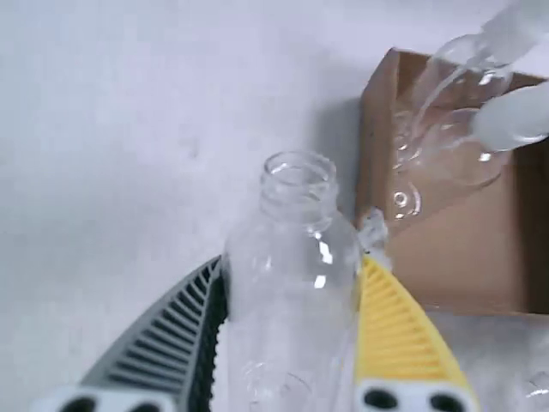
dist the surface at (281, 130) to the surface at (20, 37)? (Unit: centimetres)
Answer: Just about 18.6 cm.
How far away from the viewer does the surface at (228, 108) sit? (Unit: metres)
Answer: 0.259 m or so.
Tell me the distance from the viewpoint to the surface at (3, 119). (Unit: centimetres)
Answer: Roughly 24.4 cm.
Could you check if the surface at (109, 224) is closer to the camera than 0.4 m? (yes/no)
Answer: Yes.
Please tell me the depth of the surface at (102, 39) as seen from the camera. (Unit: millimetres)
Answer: Roughly 264 mm from the viewpoint.
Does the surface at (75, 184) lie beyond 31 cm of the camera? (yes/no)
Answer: No.
